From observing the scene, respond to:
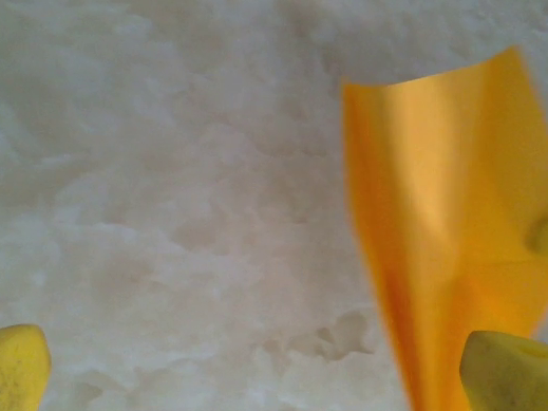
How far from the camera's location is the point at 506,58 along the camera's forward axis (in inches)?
7.59

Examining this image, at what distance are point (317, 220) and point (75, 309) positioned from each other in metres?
0.146

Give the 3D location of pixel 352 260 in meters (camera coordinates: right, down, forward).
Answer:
(0.050, 0.035, 0.273)

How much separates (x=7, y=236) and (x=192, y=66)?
13.2 centimetres

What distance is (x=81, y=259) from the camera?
0.191 metres

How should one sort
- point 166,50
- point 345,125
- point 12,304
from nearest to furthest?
1. point 12,304
2. point 166,50
3. point 345,125

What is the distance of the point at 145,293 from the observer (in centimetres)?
20.3

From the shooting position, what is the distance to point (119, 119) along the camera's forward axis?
21.0 cm

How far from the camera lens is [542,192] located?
7.48 inches

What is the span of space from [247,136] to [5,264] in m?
0.141

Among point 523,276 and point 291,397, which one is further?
point 291,397

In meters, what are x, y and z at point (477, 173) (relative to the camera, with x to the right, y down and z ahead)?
(0.093, -0.015, 0.194)

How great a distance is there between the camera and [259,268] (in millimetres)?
238

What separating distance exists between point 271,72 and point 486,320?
18.3 centimetres

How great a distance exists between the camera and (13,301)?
174 millimetres

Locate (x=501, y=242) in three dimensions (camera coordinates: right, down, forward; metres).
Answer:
(0.104, 0.017, 0.195)

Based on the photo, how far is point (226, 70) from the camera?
247 millimetres

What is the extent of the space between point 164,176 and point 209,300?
7.0 cm

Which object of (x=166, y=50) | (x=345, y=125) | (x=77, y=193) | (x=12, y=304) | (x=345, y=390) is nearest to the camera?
(x=12, y=304)

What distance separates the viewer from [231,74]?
24.8 cm

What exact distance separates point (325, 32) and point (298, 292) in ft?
0.593

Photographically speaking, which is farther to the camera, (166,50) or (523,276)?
(166,50)

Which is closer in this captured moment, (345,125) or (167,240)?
(167,240)
